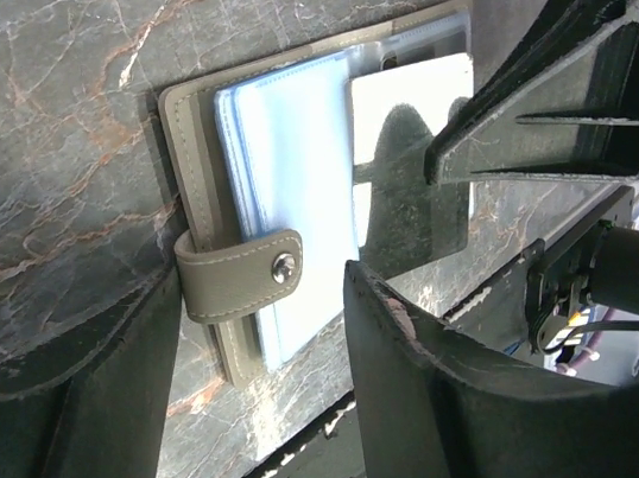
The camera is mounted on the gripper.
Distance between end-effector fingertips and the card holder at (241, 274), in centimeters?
0.7
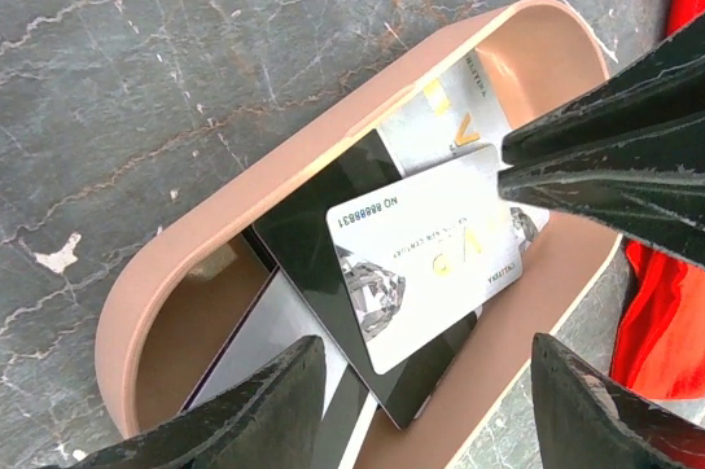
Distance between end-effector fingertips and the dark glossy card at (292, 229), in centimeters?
4.7
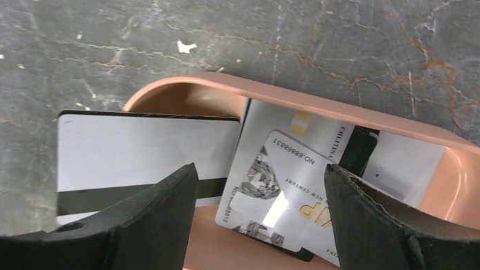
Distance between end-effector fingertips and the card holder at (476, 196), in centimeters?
11.5
